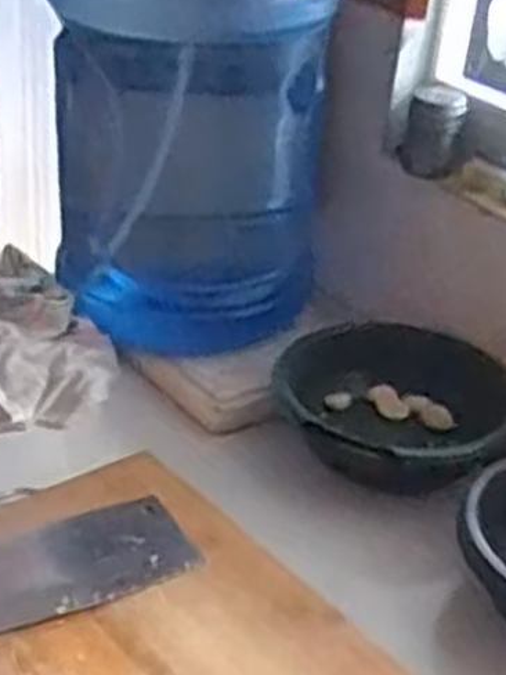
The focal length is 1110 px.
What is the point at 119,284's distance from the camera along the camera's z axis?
1.153 m

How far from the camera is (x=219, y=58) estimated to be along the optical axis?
1.054 meters

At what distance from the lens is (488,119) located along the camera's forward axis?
1045mm

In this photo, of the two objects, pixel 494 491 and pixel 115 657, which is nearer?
pixel 115 657

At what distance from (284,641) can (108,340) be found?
1.365ft

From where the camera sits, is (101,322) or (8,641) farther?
(101,322)

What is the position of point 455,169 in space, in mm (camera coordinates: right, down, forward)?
(191, -157, 1081)

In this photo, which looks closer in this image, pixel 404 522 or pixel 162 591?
pixel 162 591

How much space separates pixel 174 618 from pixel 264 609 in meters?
0.067

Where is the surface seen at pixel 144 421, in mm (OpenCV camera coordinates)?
(-100, 77, 1018)

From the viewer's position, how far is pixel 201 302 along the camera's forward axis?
1.090m

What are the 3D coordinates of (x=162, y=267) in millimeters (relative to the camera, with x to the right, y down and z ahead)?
(-97, -73, 1186)

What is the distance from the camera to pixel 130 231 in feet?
3.810

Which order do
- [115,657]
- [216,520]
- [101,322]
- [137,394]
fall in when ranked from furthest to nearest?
[101,322] → [137,394] → [216,520] → [115,657]

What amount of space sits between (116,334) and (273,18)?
1.086 ft

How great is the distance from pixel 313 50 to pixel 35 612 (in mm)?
572

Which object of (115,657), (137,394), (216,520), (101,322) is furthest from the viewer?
(101,322)

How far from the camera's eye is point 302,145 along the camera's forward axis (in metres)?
1.110

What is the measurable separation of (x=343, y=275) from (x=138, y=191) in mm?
238

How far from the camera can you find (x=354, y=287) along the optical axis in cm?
120.2

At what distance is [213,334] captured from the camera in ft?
3.597

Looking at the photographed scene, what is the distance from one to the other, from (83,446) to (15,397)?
7.8 cm

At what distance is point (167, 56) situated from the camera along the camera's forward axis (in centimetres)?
107.5
